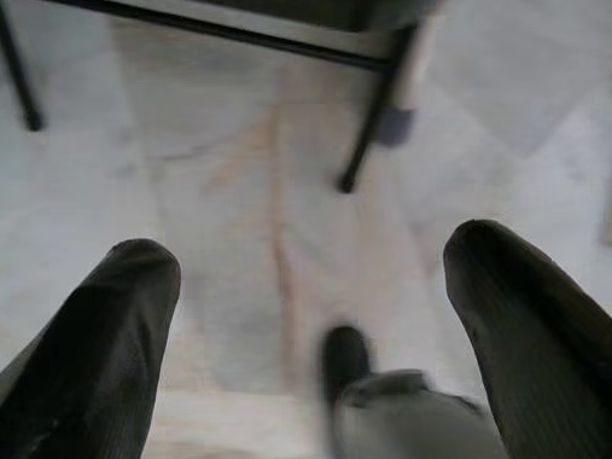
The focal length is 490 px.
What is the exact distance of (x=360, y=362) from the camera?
0.628 metres

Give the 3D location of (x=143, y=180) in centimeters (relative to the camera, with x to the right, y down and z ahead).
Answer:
(-21.0, -6.3, 62.9)

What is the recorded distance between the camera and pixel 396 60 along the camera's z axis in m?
0.488

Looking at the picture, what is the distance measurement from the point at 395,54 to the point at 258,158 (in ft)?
0.766

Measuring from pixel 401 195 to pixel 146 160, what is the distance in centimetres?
33.7

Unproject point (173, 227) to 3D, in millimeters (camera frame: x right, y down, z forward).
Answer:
(-170, -2, 626)

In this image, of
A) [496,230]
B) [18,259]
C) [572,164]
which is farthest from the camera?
[572,164]

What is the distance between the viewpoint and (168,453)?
1.944 ft

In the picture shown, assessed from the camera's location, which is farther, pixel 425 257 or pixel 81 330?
pixel 425 257

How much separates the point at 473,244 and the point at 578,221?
69.0 centimetres

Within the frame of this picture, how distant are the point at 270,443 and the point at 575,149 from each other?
22.68 inches

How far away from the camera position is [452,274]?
0.100 meters

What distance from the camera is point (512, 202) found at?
2.244ft

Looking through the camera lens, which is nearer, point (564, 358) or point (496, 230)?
point (564, 358)

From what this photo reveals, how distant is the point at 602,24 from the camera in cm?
78.9

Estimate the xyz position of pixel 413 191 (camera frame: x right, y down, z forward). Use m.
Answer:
(0.143, -0.050, 0.667)

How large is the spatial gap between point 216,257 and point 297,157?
16.8cm

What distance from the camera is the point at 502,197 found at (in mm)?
683

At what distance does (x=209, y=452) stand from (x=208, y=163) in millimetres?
363

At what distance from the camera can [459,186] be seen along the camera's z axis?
0.677 metres

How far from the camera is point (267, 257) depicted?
0.635 meters

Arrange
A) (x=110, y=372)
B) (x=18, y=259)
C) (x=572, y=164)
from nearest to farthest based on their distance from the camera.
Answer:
(x=110, y=372), (x=18, y=259), (x=572, y=164)

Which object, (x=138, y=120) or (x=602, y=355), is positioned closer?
(x=602, y=355)
